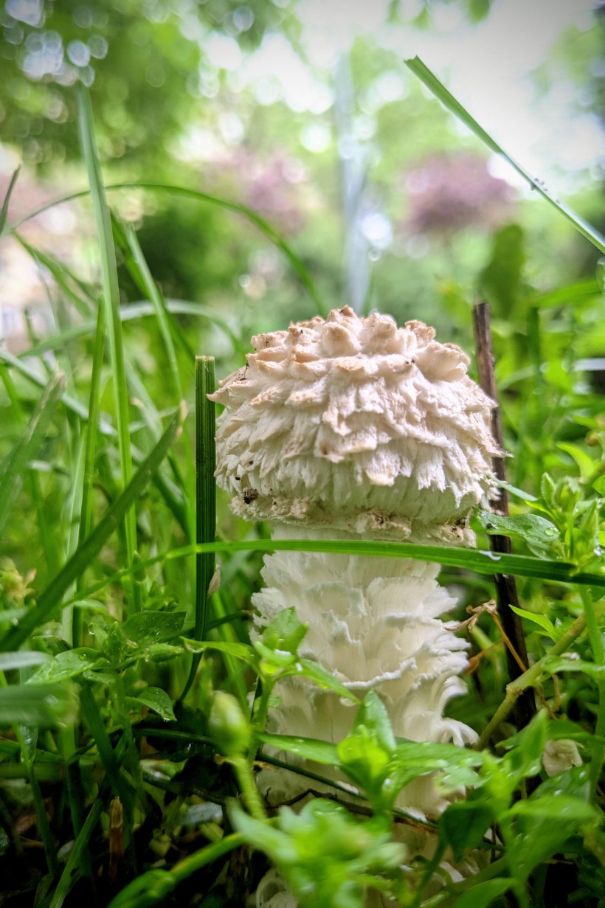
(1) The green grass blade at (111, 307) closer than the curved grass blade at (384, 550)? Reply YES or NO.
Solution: NO
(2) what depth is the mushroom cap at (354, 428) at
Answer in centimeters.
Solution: about 12.2cm
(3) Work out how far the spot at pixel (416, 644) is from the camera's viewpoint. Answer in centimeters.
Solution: about 14.2cm
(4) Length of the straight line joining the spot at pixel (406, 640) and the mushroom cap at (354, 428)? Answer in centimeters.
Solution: about 4.5cm
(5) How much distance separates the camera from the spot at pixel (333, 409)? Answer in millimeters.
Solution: about 122mm
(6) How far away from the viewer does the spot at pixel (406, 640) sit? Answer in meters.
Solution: about 0.141m
